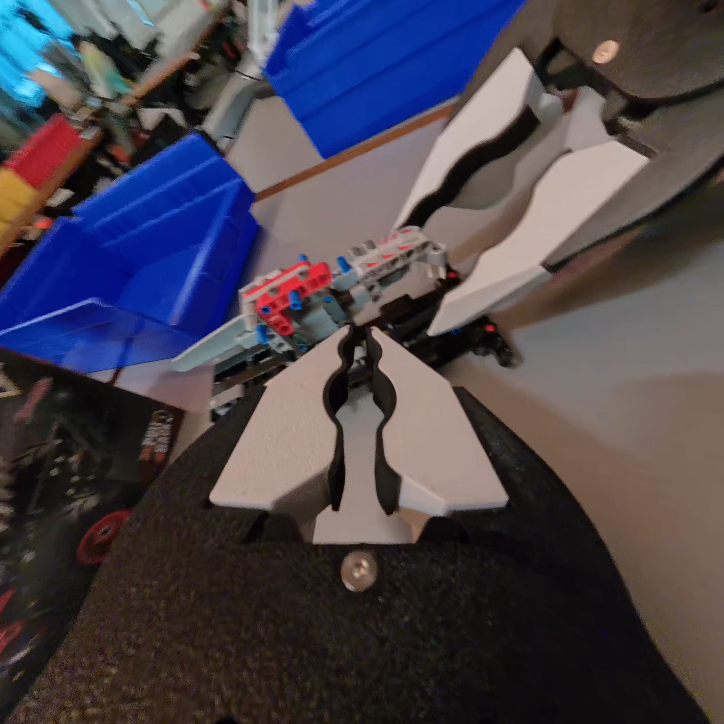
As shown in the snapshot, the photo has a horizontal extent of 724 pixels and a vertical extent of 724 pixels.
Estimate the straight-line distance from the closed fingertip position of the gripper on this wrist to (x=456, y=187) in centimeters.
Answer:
9.0

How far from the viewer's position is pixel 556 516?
62 mm

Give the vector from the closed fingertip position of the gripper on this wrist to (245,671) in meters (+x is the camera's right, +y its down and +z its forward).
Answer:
(-0.015, 0.055, -0.113)

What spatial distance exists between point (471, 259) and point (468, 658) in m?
0.22

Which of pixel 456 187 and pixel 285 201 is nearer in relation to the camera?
pixel 456 187

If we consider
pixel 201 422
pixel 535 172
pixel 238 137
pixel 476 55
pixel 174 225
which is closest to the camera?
pixel 535 172

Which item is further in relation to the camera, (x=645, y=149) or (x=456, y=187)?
(x=456, y=187)

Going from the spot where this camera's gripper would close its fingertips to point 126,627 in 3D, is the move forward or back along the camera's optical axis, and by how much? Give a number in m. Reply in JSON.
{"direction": "back", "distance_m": 0.108}

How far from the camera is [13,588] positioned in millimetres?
172

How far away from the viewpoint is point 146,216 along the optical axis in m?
0.40

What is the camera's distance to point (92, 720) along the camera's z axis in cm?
3.6

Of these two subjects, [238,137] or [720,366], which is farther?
[238,137]

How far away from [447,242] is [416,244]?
0.10 meters

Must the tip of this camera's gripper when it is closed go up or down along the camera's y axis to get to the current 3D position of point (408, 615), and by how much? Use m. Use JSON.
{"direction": "down", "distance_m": 0.052}

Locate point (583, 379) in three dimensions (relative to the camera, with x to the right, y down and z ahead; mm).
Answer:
(112, 9, 154)

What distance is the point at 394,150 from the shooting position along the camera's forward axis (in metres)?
0.32

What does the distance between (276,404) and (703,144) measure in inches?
5.70

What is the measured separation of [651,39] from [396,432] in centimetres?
14.1

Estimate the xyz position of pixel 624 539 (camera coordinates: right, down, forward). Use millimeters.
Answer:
(106, 72, 123)

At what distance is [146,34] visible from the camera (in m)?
4.73

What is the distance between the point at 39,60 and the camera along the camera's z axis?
14.604 feet

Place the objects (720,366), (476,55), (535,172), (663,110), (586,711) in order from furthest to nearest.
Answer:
(476,55) > (535,172) > (720,366) > (663,110) > (586,711)

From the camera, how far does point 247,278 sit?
33.9 cm

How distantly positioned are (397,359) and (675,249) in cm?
17.3

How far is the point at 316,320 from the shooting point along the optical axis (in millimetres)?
156

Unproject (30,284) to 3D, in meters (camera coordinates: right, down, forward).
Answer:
(-0.419, -0.098, 0.384)
